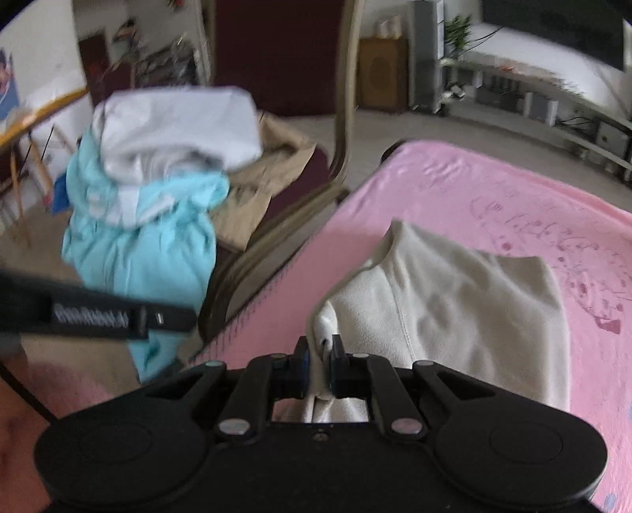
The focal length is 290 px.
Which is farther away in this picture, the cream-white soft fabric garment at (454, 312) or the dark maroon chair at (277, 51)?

the dark maroon chair

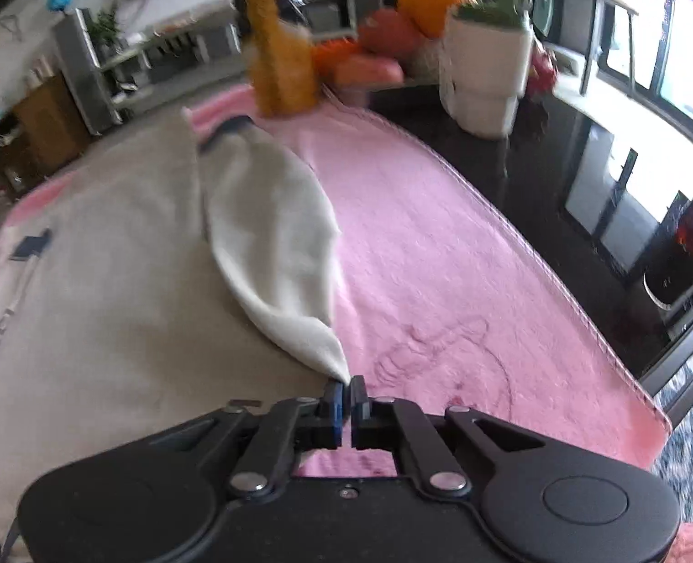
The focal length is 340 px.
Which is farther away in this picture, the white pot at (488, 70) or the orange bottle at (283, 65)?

the orange bottle

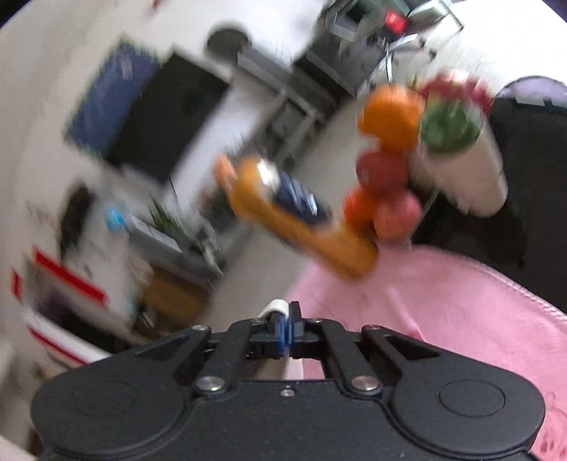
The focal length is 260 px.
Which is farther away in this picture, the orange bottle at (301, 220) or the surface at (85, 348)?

the surface at (85, 348)

